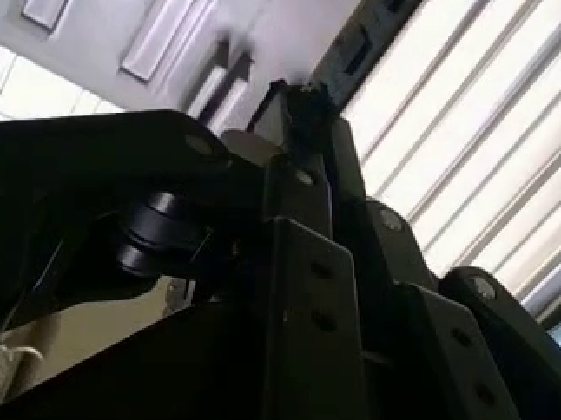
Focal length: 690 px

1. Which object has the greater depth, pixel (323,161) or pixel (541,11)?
Pixel (541,11)
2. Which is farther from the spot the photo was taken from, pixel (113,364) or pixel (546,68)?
Pixel (546,68)
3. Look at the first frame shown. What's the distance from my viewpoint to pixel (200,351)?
Approximately 8.2 cm
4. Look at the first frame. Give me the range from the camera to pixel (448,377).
Approximately 8.2 cm
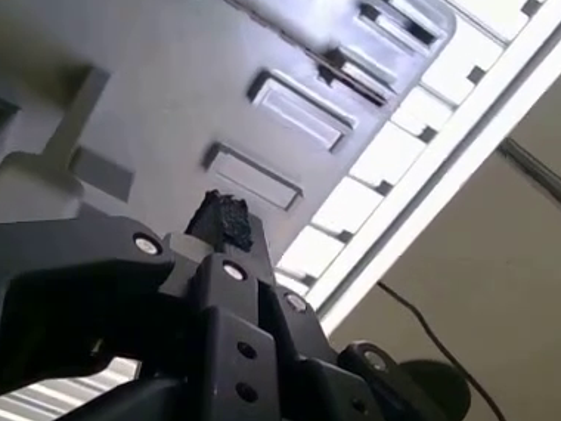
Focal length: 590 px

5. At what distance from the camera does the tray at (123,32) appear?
Approximately 29.5 cm
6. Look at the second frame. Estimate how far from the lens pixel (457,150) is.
Approximately 36.3 cm
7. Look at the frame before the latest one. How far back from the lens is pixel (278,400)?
Approximately 6.8 cm
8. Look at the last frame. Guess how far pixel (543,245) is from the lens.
Approximately 142.4 cm
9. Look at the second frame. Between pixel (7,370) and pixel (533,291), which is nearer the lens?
Pixel (7,370)
